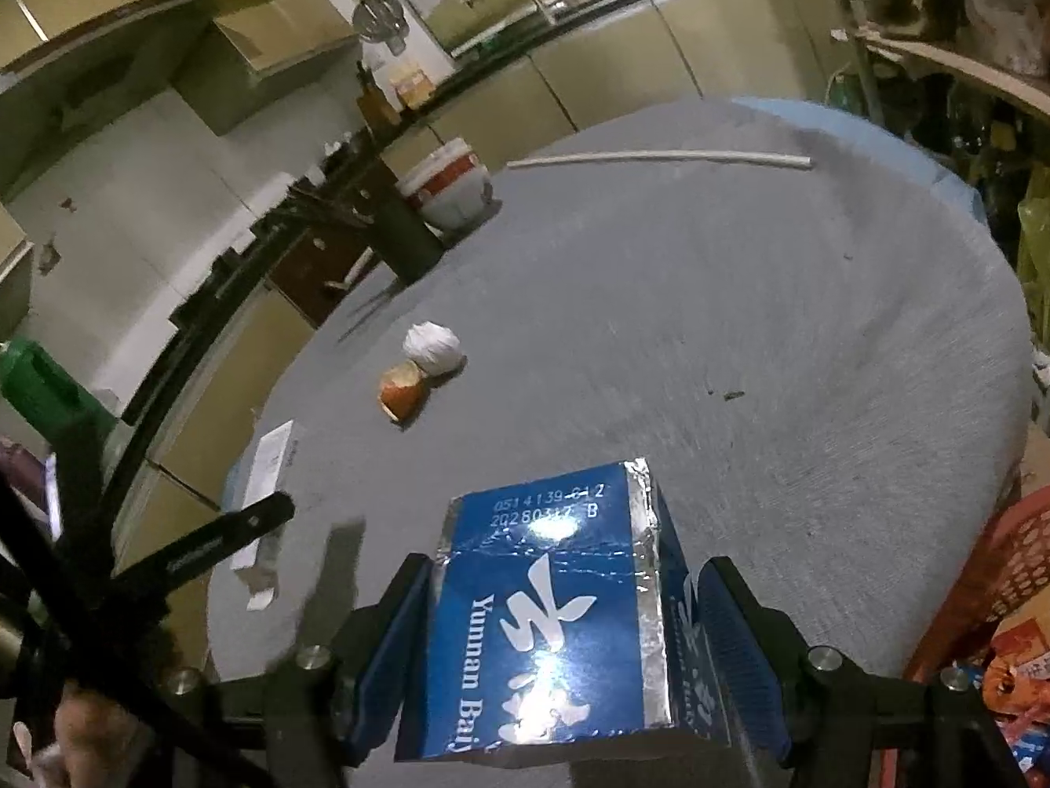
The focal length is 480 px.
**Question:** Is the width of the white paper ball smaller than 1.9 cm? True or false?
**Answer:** False

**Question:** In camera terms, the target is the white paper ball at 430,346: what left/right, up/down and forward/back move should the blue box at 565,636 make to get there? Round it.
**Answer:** 11 cm left, then 11 cm up, then 29 cm forward

